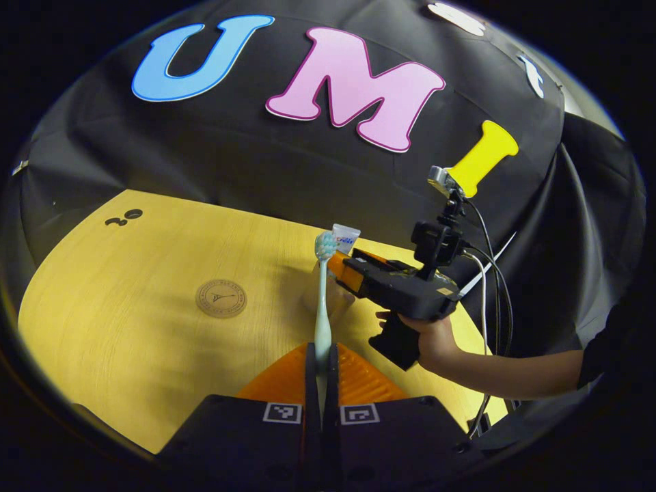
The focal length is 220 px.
Operator: Can you tell how far the coaster at <221, 298> is from the camera? Give it in meters. Format: JSON
Robot: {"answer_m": 0.338}
Operator: Is the spot at <404, 375> more than 0.14 m from where the picture was taken? Format: JSON
Robot: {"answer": true}
Operator: How much distance lies between the coaster at <221, 298> and the spot at <354, 344>, point to point? Give it in meters. Format: JSON
Robot: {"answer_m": 0.247}
Operator: how far away is the spot at <153, 298> from the camera in this shot
Give it in meters. Format: JSON
Robot: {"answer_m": 0.269}
